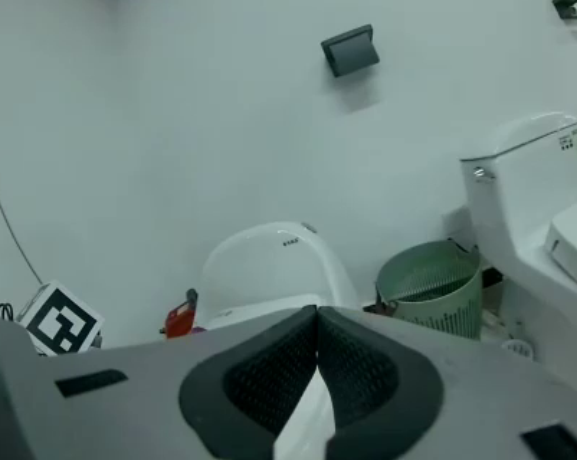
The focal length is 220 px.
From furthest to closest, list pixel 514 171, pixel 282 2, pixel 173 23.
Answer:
pixel 173 23 > pixel 282 2 > pixel 514 171

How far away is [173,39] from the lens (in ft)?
2.61

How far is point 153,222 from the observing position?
1089mm

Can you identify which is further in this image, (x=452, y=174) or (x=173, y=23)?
(x=173, y=23)

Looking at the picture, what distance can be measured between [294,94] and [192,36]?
631 mm

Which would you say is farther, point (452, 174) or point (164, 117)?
point (164, 117)

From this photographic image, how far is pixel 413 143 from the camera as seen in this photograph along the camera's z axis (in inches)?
26.01

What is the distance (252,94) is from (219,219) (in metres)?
0.58

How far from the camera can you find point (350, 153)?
2.441 ft

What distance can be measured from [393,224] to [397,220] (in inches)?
0.94

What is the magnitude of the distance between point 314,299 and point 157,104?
1167 millimetres

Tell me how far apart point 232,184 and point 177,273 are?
1.977 ft

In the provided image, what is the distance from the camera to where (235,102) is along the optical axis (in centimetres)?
81.1

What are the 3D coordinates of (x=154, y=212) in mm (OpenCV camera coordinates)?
(-731, -82, 1107)

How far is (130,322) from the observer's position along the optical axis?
85.4cm

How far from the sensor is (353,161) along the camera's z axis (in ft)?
2.46

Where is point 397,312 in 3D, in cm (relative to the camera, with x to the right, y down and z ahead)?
(30.7, 24.6, 56.9)

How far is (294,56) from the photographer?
2.234 ft

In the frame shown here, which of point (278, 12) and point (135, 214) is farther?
point (135, 214)

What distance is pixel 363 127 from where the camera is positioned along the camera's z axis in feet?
2.29

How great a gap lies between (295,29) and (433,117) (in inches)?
25.14

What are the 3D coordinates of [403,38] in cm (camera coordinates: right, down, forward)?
(40.7, -69.4, 53.8)

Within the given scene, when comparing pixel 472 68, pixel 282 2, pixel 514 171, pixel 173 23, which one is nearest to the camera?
pixel 514 171
